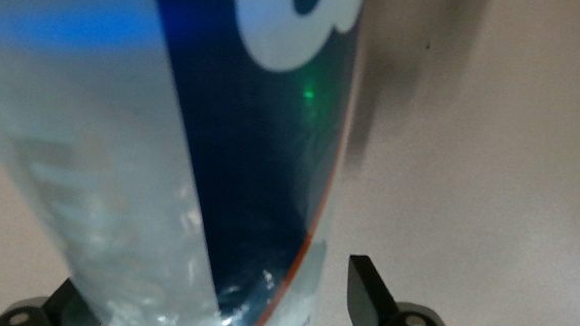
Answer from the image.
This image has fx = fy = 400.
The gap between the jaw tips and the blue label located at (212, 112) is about 87 millimeters.
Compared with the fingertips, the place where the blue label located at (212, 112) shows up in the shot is higher.
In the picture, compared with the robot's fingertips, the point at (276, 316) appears lower.
